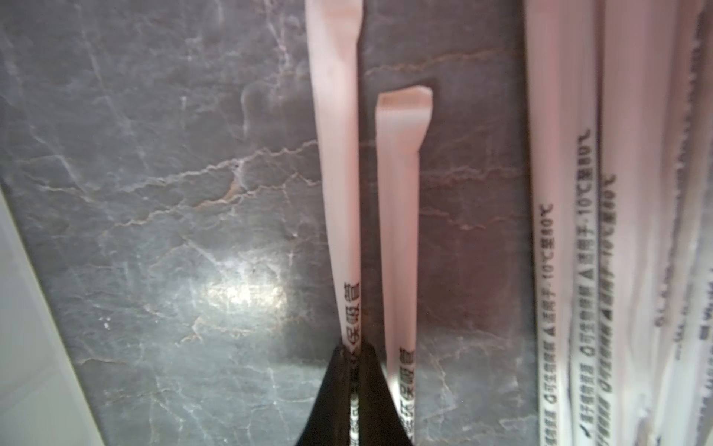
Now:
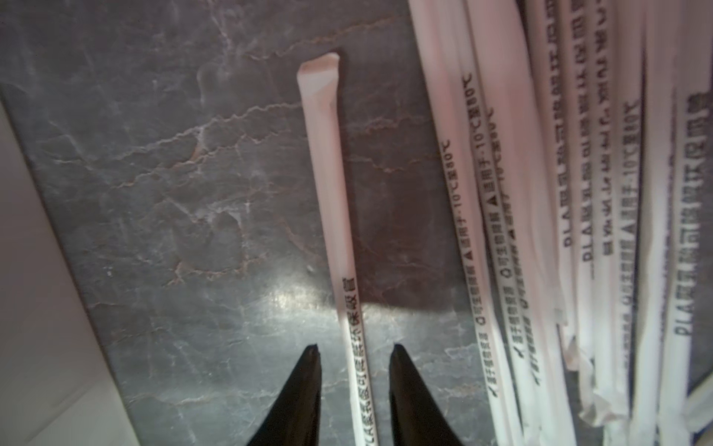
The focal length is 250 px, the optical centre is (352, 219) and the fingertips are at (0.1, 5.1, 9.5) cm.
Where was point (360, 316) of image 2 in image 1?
[414, 389]
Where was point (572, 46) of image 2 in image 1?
[711, 108]
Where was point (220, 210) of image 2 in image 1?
[255, 260]
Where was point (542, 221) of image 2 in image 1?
[643, 301]
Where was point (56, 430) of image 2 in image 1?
out of view
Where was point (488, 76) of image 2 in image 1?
[616, 137]
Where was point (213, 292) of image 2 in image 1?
[237, 352]
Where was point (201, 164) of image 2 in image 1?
[236, 205]
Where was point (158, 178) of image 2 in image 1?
[178, 217]
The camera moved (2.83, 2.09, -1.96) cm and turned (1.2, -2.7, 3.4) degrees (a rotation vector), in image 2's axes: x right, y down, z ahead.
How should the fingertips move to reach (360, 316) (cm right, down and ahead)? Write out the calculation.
Match in image 1: (414, 389)
Lens distortion: small
Corrected for the turn = (414, 389) rotated by (-1.2, 2.7, -3.4) degrees = (438, 395)
Parallax in y = 395 − 316 = 79 px
Pixels from centre = 395 − 219 = 176 px
Depth = (focal length × move down − pixels from centre × move ahead) / parallax = (250 × 2.09 − 176 × (-1.96)) / 79 = (522.5 − (-344.96)) / 79 = 867.46 / 79 = 11.0 cm
Right of the camera ≈ 0.4 cm
Down from the camera ≈ 4.0 cm
Offset = (right, down, depth) − fingertips = (0.4, 4.0, 11.0) − (0.1, 5.1, 9.5) = (0.3, -1.1, 1.5) cm
Between the fingers? no
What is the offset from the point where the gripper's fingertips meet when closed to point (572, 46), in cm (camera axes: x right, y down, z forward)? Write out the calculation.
Match in image 1: (711, 108)
Lens distortion: small
Corrected for the turn = (711, 108) rotated by (-1.2, 2.7, -3.4) degrees = (738, 84)
Parallax in x = 738 − 572 = 166 px
Pixels from centre = 738 − 352 = 386 px
Depth = (focal length × move right − pixels from centre × move ahead) / parallax = (250 × 2.83 − 386 × (-1.96)) / 166 = (707.5 − (-756.56)) / 166 = 1464.06 / 166 = 8.8 cm
Right of the camera ≈ 7.8 cm
Down from the camera ≈ -5.7 cm
Offset = (right, down, depth) − fingertips = (7.8, -5.7, 8.8) − (0.1, 5.1, 9.5) = (7.7, -10.8, -0.7) cm
Between the fingers? no
